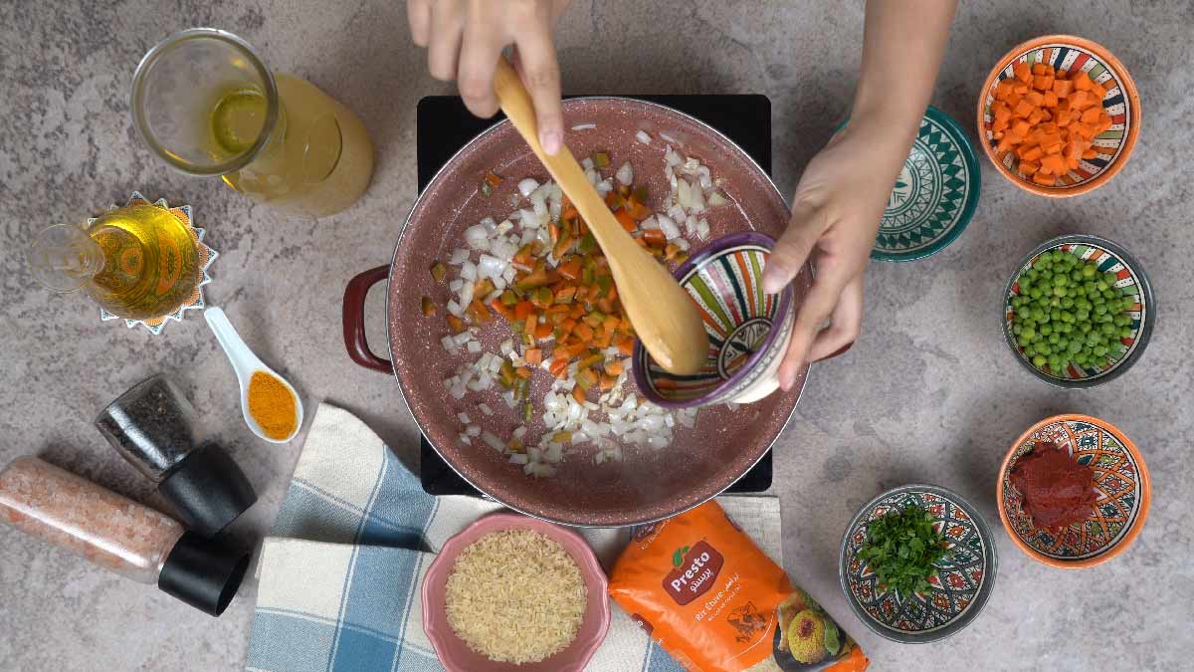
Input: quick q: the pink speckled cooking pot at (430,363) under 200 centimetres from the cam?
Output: yep
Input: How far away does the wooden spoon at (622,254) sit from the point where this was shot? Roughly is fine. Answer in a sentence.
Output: In camera coordinates, the wooden spoon at (622,254) has a depth of 59 centimetres.
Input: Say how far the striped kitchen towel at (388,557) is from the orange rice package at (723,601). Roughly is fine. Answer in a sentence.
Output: Measured point to point, the striped kitchen towel at (388,557) and the orange rice package at (723,601) are 26 centimetres apart.
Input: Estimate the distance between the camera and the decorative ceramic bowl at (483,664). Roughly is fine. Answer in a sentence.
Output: Looking through the camera, the decorative ceramic bowl at (483,664) is about 78 centimetres away.
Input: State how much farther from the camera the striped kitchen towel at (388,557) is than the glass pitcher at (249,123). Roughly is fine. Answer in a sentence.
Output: In this image, the striped kitchen towel at (388,557) is behind the glass pitcher at (249,123) by roughly 12 centimetres.
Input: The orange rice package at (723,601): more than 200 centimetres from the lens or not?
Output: nope
